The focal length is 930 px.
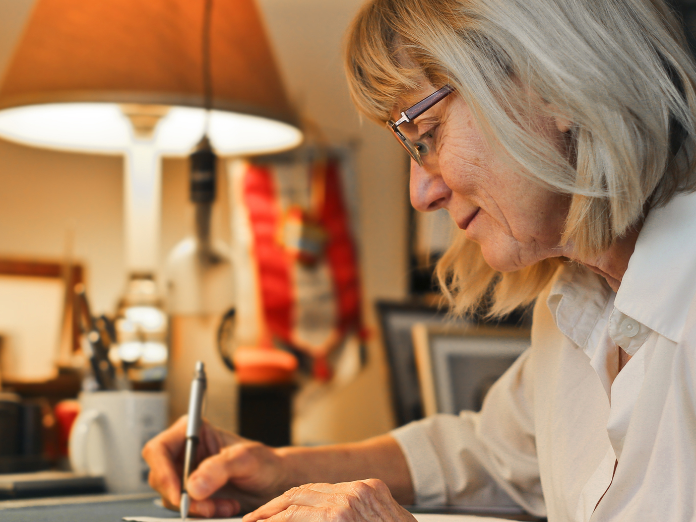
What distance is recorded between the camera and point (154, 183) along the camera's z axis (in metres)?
1.51

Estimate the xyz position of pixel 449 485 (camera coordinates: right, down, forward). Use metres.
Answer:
(0.12, 0.26, 1.08)

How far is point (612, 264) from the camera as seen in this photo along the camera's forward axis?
36.4 inches

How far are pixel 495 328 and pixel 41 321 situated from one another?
0.76 metres

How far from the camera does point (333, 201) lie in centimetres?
184

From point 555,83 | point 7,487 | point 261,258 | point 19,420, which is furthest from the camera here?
point 261,258

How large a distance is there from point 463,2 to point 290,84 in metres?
1.02

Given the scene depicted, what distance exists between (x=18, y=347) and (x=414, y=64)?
90 cm

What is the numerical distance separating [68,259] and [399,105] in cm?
87

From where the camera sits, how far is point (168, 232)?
177cm

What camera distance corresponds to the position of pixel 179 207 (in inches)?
69.9

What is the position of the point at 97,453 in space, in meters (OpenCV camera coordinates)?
(-0.31, 0.24, 1.16)

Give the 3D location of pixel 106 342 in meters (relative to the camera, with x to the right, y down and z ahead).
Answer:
(-0.32, 0.11, 1.27)

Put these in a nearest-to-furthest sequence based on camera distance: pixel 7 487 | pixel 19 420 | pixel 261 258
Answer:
pixel 7 487, pixel 19 420, pixel 261 258

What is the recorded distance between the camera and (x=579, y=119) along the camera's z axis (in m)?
0.81

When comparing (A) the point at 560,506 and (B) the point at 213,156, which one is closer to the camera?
(A) the point at 560,506

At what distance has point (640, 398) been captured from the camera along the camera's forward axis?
2.51ft

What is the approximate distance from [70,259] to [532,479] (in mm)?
903

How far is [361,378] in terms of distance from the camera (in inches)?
71.4

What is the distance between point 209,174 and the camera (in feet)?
4.52

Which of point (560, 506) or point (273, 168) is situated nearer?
point (560, 506)

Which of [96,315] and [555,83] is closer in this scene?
[555,83]

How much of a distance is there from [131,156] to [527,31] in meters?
0.83
